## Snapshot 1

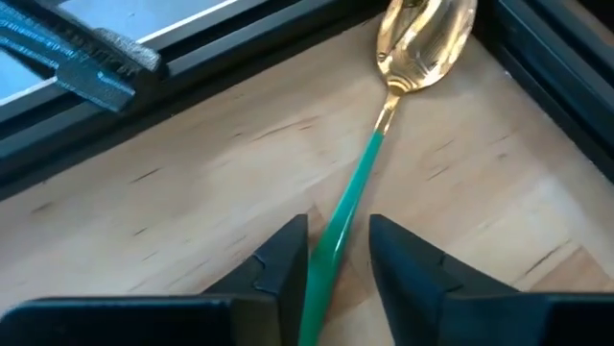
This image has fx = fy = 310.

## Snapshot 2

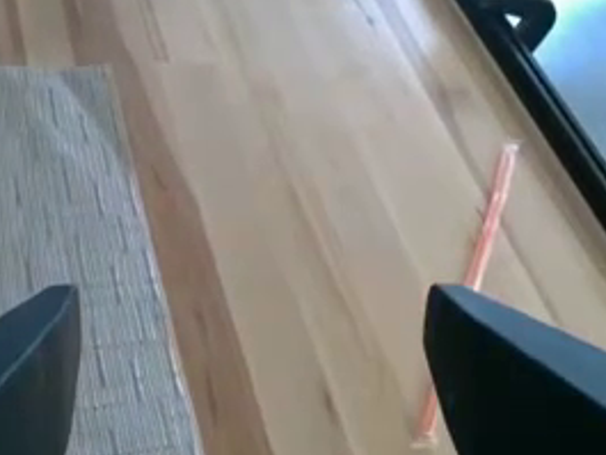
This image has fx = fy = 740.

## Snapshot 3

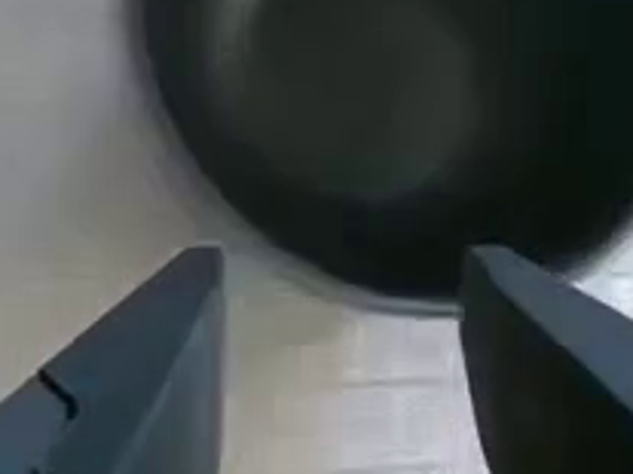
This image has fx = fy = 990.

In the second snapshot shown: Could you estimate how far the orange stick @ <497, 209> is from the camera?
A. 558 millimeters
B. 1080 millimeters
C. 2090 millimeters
A

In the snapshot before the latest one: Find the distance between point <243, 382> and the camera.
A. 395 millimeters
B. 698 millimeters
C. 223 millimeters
A

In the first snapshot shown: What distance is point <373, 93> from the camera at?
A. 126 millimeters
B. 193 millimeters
A

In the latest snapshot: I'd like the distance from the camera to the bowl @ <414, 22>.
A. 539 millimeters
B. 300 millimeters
B

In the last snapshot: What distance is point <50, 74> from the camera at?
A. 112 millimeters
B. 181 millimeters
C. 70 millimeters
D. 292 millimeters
D

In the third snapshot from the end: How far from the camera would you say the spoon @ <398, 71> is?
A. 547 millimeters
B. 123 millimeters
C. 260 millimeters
B

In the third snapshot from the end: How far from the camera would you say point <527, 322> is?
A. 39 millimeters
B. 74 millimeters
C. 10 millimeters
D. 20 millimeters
A

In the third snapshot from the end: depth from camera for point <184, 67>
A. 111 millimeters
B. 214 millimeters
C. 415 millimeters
A

